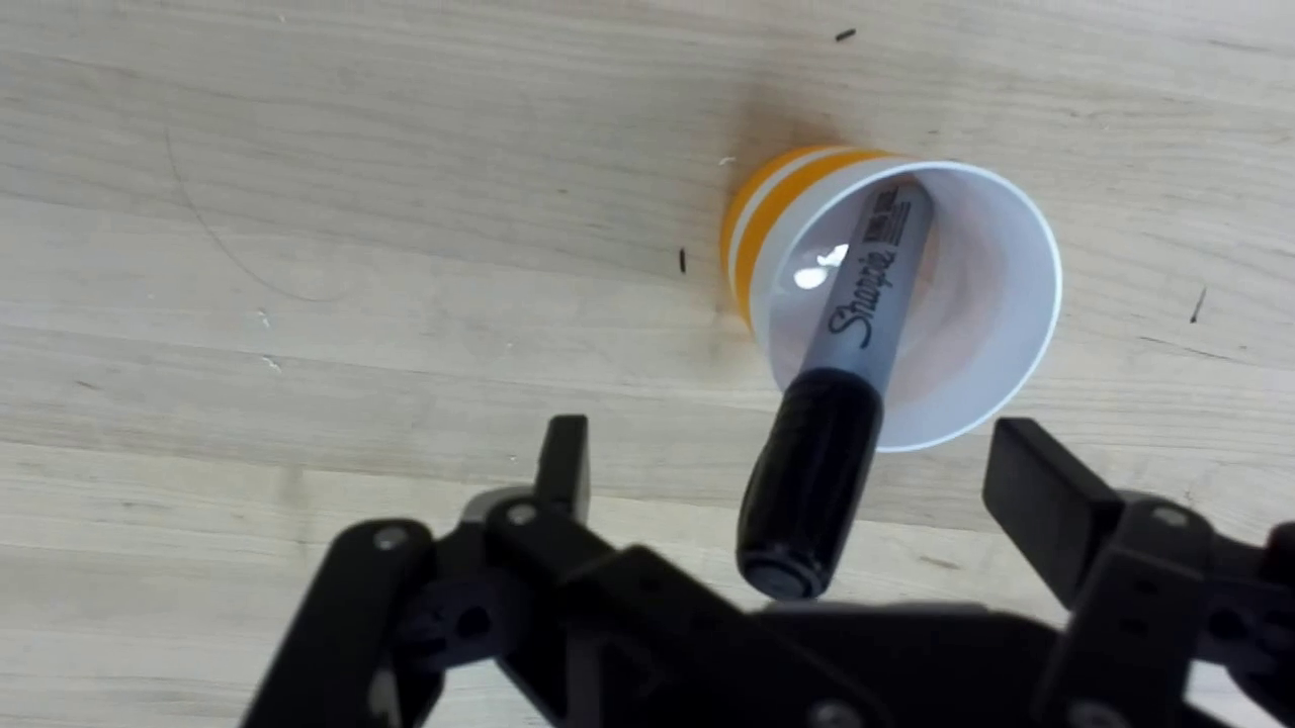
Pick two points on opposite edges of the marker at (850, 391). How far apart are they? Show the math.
Real span: about 2.0 cm
Opposite edges: (798, 375), (884, 403)
Apparent span = sqrt((884 - 798)^2 + (403 - 375)^2) = 90 px
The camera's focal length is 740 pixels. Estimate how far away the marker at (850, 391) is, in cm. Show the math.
Depth = focal length * real span / apparent span = 740 * 2.0 / 90 = 16.4 cm
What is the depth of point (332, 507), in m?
0.273
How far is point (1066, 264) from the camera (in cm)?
26.6
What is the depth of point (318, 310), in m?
0.247
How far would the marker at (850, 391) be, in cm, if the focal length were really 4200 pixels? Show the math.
Depth = focal length * real span / apparent span = 4200 * 2.0 / 90 = 93.3 cm
